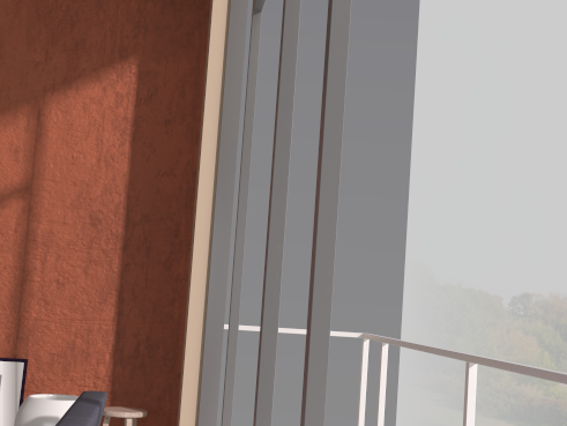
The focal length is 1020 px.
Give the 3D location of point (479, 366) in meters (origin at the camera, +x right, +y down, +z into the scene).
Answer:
(4.21, 3.29, 21.92)

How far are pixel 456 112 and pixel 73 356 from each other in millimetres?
18315

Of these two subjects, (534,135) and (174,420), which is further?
(534,135)

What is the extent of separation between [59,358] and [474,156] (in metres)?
18.0

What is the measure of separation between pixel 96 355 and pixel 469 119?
18.1m

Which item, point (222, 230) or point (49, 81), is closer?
point (222, 230)

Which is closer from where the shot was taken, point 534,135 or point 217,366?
point 217,366

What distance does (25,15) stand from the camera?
559 centimetres

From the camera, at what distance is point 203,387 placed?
495 cm

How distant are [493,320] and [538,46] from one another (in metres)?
5.98

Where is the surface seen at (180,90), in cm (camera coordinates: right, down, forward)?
(-57, -68, 566)

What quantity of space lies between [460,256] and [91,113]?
1760 cm

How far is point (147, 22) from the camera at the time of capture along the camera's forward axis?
18.6 ft

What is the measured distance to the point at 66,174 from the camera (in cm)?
555

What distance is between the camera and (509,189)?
72.1 ft

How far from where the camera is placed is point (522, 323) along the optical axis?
21499mm

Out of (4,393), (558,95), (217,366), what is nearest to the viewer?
(217,366)

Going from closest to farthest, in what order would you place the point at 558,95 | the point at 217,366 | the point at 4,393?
the point at 217,366 < the point at 4,393 < the point at 558,95

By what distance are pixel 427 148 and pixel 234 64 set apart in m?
18.4

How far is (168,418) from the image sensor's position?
551 cm

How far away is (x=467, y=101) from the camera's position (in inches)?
895

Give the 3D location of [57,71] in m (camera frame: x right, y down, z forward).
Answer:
(-1.23, -0.77, 5.59)

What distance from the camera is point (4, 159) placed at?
5520 mm
